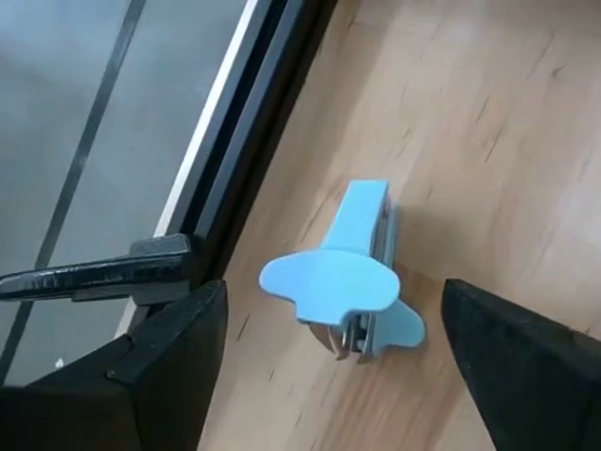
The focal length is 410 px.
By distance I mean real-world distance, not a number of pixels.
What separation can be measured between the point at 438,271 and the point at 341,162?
0.169ft

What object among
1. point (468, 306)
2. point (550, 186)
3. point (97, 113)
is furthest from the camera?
point (97, 113)

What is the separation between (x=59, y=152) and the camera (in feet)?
5.294

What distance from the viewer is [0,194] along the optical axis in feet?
5.783

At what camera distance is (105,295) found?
0.493 ft

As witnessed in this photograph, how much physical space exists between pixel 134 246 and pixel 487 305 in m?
0.122

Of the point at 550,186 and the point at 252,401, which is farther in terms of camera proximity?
the point at 252,401

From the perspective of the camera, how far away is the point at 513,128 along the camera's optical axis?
12.5 centimetres

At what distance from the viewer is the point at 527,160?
0.123 m

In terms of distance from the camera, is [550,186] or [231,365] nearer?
[550,186]

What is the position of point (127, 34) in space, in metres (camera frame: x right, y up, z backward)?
(-0.640, 0.705, -1.500)

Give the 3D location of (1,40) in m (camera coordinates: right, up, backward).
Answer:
(-1.368, 0.846, -1.863)

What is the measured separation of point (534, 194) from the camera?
0.122 meters

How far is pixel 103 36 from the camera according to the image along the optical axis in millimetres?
1557

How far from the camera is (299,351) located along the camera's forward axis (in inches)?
5.95

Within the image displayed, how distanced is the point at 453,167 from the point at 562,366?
0.079 m

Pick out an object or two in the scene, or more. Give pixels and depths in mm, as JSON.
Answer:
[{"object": "blue stapler remover", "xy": [347, 282], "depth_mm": 100}]

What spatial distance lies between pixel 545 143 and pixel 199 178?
0.381 feet
